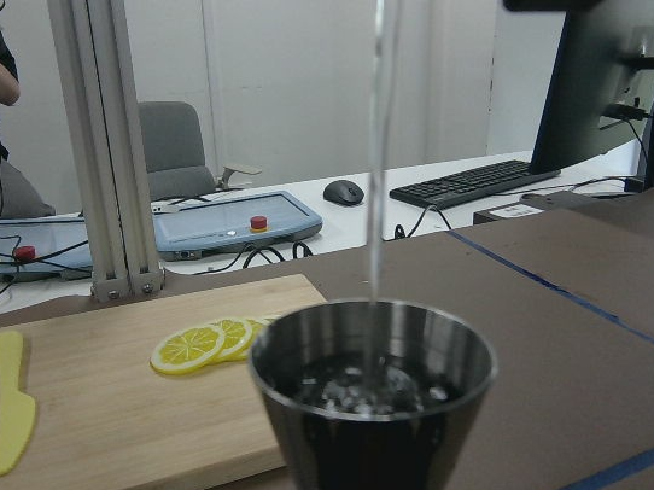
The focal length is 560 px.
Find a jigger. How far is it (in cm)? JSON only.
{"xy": [366, 466], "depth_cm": 9.4}
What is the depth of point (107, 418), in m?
0.371
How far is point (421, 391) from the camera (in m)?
0.125
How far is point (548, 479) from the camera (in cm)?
33.5
